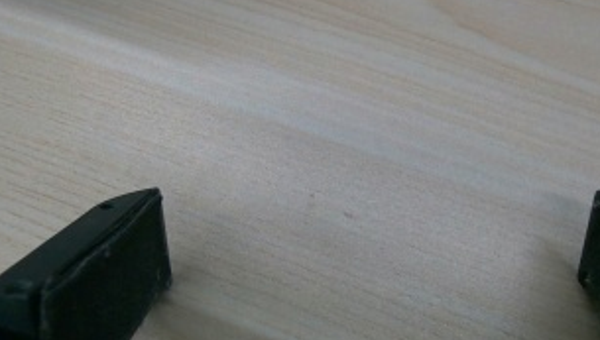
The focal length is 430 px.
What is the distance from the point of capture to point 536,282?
0.306ft

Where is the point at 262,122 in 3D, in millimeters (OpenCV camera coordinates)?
(-10, -13, 120)

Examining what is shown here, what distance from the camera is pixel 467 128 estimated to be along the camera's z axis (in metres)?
0.114

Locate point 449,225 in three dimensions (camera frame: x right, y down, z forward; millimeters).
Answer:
(37, 13, 101)

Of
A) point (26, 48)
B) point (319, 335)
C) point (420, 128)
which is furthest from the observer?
point (26, 48)

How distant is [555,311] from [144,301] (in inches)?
3.38

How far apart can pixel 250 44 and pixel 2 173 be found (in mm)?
75

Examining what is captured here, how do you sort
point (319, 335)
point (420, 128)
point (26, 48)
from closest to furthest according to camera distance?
point (319, 335), point (420, 128), point (26, 48)

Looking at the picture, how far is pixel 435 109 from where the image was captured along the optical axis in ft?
0.386

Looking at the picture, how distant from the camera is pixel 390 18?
0.444 feet

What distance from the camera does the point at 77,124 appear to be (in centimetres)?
12.4

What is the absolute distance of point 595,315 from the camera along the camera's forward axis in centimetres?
8.9

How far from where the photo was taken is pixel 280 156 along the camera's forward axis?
0.114 m

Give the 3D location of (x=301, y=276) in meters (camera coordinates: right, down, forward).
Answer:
(0.001, 0.025, 0.099)

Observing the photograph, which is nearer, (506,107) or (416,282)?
(416,282)

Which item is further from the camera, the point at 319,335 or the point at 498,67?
the point at 498,67

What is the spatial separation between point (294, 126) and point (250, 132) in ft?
0.039

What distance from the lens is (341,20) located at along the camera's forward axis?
136mm

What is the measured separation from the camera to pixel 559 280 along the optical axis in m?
0.093

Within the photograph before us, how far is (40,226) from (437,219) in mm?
97

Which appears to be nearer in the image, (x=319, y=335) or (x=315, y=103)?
(x=319, y=335)

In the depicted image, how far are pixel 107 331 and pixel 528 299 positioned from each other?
8.5 cm

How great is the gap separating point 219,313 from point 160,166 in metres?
0.042
